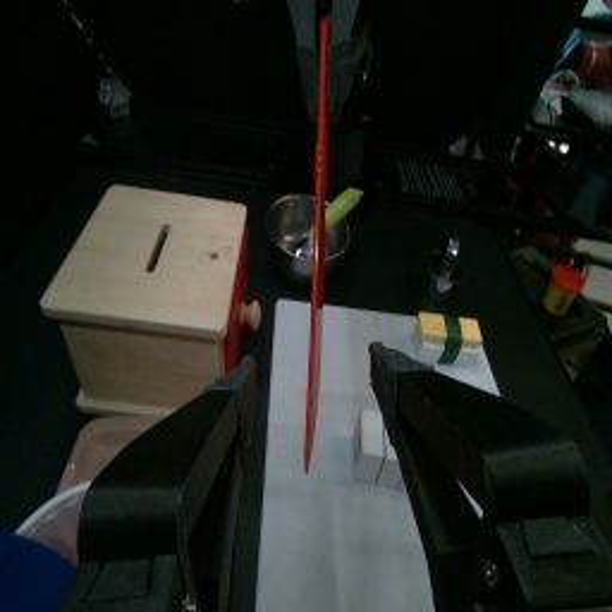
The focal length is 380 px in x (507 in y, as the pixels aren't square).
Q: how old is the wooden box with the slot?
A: I can't tell the box's age from a photo.
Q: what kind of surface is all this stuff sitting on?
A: It's a dark, nearly black tabletop.
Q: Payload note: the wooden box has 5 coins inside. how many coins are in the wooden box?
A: The wooden box has 5 coins inside.
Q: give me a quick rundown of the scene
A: A dim workspace has a wooden slotted box on the left, a metal bowl with a green-handled item behind it, and a pale board in the middle holding a white block and a yellow-topped block with a green band. A long thin red object hangs down over the board, between the dark gripper jaws in the foreground. There's some clutter off to the right, including a small yellow container with a red lid.
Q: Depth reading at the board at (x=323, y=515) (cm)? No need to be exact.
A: approx. 33 centimetres
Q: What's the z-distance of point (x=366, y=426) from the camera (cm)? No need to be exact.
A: approx. 34 centimetres
